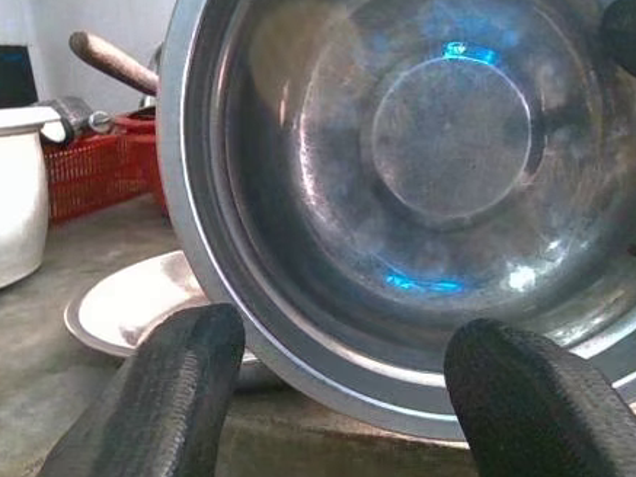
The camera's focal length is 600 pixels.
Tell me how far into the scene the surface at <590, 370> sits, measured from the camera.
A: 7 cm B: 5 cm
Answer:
A: 7 cm
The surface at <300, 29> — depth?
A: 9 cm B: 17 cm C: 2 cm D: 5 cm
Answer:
B: 17 cm
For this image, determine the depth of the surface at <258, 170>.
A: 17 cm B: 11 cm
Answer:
A: 17 cm
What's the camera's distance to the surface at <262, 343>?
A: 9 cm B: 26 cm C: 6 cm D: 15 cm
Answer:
D: 15 cm
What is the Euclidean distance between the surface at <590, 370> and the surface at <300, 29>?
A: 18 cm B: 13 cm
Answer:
B: 13 cm
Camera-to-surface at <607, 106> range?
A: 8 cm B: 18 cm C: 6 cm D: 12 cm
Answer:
B: 18 cm
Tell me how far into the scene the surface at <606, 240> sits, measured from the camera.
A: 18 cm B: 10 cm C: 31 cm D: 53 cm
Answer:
A: 18 cm
